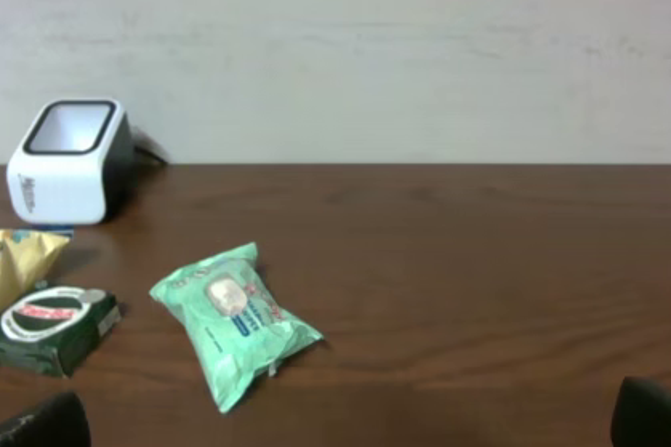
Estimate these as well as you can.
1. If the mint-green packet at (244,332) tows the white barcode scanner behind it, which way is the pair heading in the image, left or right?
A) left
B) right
B
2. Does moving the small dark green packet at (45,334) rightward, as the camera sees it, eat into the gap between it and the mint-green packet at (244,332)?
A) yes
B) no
A
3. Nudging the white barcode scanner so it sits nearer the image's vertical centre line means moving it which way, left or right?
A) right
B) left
A
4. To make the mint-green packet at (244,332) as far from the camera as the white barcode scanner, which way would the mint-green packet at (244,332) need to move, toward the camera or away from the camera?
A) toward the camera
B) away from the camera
B
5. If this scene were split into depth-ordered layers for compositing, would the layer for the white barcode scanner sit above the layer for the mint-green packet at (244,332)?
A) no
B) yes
A
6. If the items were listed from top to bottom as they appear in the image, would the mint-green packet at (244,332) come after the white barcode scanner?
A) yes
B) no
A
